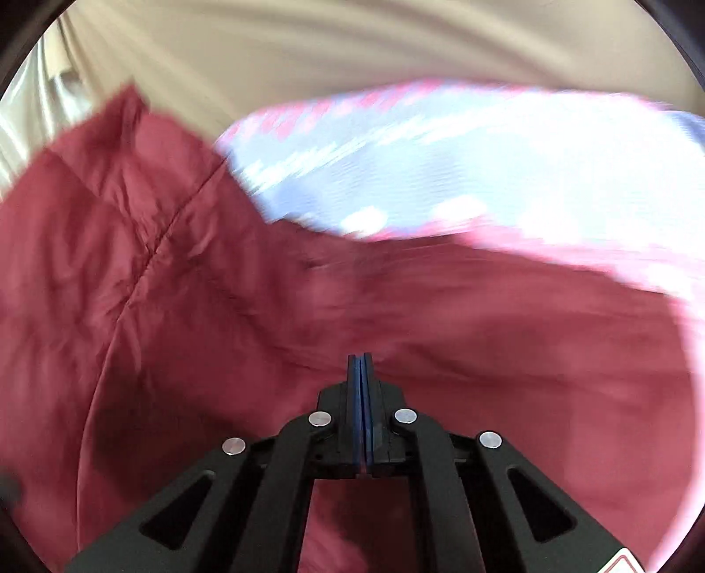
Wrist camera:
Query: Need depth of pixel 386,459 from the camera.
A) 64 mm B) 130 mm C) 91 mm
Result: A
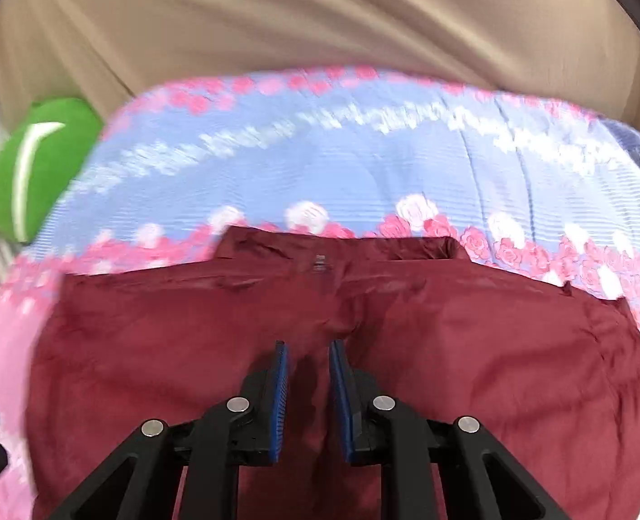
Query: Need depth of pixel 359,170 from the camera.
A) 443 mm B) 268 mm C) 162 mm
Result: B
